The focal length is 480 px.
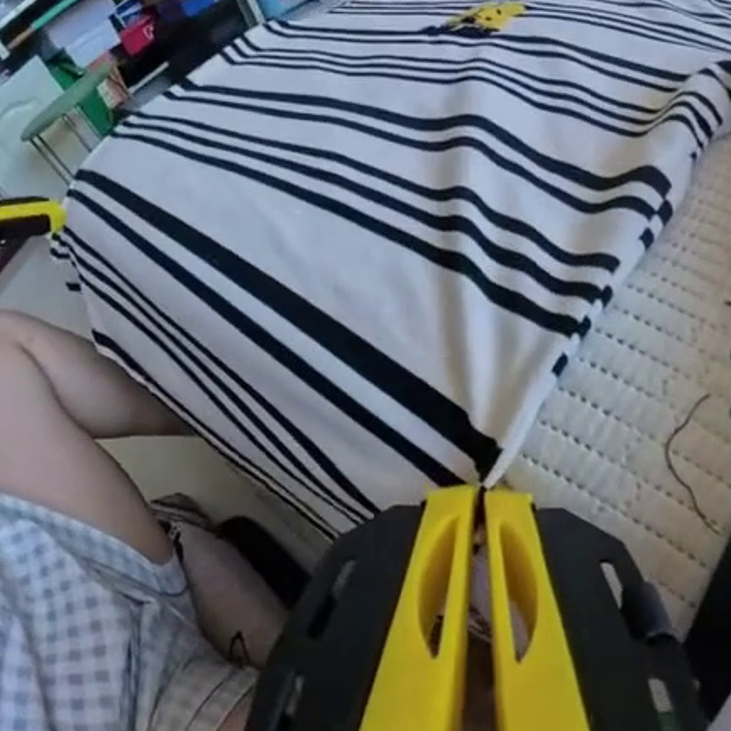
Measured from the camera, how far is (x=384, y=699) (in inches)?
2.33

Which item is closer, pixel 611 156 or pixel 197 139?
pixel 611 156

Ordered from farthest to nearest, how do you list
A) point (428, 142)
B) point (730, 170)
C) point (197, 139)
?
point (197, 139)
point (428, 142)
point (730, 170)

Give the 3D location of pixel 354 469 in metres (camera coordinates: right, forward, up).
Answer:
(-0.005, 0.183, -0.039)

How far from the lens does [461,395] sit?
0.160 m

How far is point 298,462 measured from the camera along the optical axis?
211 millimetres

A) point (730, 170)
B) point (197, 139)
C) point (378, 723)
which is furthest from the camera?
point (197, 139)

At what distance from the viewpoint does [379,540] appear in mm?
95

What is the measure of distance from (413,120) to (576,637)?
0.279 metres

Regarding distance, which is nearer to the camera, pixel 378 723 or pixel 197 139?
pixel 378 723

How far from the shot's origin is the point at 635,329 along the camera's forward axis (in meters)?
0.151

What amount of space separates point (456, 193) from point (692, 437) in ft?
0.463

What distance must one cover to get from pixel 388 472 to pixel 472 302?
6.9cm

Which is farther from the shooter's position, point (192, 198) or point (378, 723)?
point (192, 198)

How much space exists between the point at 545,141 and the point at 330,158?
0.113 meters

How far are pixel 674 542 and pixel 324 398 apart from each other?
14.0 cm

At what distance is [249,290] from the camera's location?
0.240m

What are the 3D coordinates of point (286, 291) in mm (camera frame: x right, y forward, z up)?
(-36, 225, 34)

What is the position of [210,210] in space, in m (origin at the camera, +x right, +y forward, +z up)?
(-0.093, 0.284, 0.094)

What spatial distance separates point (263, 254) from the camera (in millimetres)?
243

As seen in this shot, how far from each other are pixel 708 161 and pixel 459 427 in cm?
18.7

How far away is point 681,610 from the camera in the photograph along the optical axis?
0.326ft

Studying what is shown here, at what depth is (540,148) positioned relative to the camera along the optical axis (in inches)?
8.69
